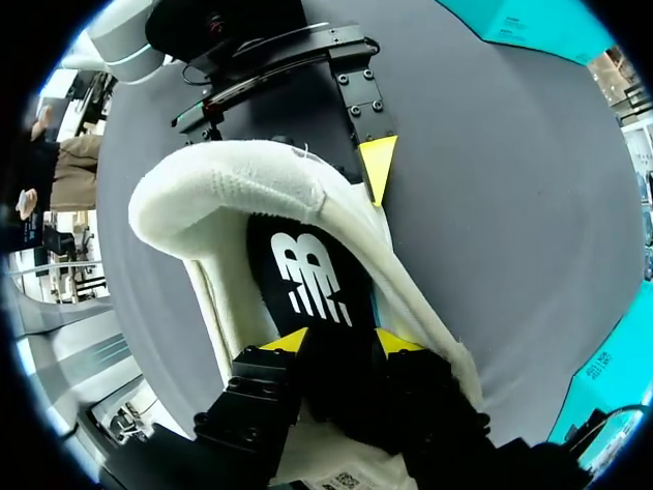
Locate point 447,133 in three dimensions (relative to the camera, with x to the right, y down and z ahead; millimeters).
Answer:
(85, -81, 124)

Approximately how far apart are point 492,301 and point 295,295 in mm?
140

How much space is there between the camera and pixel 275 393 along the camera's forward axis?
66 mm

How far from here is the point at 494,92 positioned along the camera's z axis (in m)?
0.109

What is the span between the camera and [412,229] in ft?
0.440

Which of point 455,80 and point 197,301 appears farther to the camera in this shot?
point 197,301

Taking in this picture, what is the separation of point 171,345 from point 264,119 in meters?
0.268

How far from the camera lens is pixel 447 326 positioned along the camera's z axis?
13.2 cm

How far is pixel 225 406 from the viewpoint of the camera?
2.22 inches

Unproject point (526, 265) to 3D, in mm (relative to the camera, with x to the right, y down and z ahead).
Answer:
(153, 15, 115)

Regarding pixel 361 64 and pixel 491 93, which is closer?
pixel 361 64

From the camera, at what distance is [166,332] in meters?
0.196

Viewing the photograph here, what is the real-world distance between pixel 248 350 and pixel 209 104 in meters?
0.141

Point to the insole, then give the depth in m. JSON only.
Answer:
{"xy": [307, 268], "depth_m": 0.111}

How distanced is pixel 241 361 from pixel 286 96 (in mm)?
183

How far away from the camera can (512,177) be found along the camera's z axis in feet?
0.373

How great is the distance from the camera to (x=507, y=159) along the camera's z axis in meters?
0.113

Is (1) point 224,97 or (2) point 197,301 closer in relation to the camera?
(1) point 224,97
